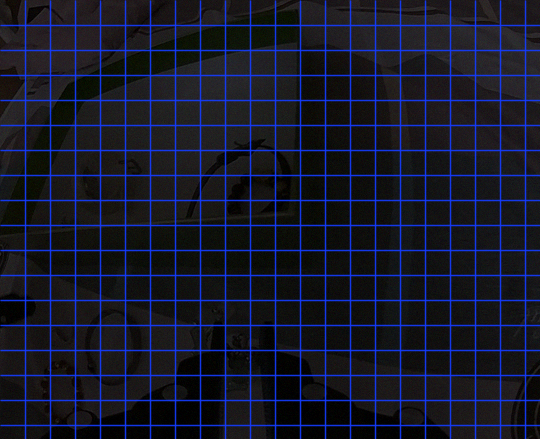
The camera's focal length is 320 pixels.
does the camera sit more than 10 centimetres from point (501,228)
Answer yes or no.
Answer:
yes
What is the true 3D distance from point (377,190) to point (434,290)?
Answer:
It comes to 7.9 centimetres.
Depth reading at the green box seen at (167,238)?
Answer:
About 17.3 centimetres from the camera.
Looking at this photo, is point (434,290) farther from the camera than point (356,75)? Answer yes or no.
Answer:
no
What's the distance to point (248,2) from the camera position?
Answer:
It's 40.7 centimetres away.
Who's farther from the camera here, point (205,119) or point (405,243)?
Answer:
Point (205,119) is further.
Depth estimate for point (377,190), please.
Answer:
Roughly 21.3 centimetres from the viewpoint.
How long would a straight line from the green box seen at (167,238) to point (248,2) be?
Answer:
I'd say 42.1 centimetres.
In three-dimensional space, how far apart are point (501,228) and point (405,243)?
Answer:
~7.4 centimetres
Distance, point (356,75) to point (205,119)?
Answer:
Just about 14.7 centimetres.
